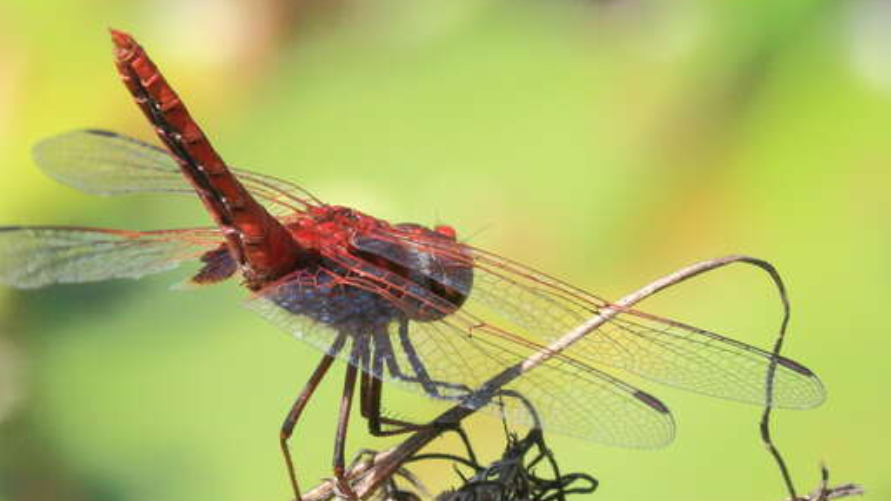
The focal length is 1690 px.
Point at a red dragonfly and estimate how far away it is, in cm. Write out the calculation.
Position in the image: (369, 289)
Edge pixels: (35, 157), (822, 400)
Size in pixels = sqrt((822 - 35)^2 + (400 - 157)^2) = 824 px
Real size ≈ 5.5 cm
Depth = focal length * real size / size in pixels = 1690 * 5.5 / 824 = 11.3 cm
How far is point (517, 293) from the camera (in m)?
0.114
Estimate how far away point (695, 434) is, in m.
0.134
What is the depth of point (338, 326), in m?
0.111
